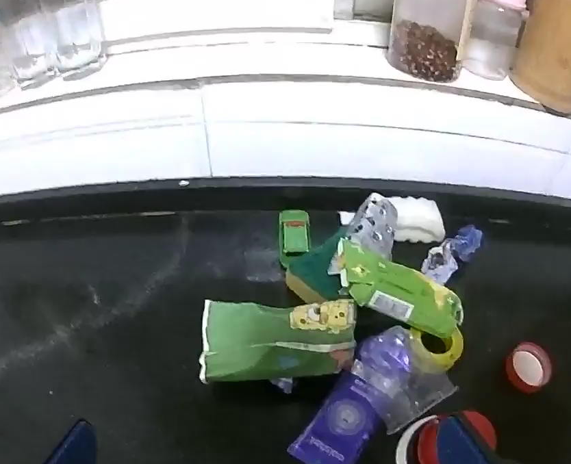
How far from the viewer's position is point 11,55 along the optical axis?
406 mm

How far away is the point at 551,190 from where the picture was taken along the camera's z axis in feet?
1.632

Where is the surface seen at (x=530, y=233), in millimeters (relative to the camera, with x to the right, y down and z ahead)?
(335, -10, 508)

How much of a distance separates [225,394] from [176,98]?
298 millimetres

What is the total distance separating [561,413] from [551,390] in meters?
0.027

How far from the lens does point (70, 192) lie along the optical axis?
1.581 feet

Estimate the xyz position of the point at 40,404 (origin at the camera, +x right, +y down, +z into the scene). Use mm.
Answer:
(-237, 158, 328)

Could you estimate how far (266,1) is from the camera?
42.2 cm

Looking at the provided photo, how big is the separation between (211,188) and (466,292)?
12.33 inches

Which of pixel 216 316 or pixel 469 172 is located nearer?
pixel 216 316

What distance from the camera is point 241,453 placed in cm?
31.2

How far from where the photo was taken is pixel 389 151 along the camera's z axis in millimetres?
469

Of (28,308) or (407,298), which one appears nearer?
(407,298)

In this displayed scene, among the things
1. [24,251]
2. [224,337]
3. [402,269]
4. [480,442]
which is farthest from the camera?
[24,251]

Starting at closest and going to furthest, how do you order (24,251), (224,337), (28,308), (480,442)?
(480,442) → (224,337) → (28,308) → (24,251)

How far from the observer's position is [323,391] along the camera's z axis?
1.159 feet

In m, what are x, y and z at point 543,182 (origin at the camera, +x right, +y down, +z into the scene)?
(0.346, -0.080, 0.489)

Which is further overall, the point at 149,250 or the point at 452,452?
the point at 149,250

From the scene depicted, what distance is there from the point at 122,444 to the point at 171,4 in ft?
1.498

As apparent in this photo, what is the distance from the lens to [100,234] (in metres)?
0.483

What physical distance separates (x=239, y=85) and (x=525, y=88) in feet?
1.064

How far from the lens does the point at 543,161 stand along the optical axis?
46.5 cm

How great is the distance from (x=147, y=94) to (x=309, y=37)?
195 millimetres
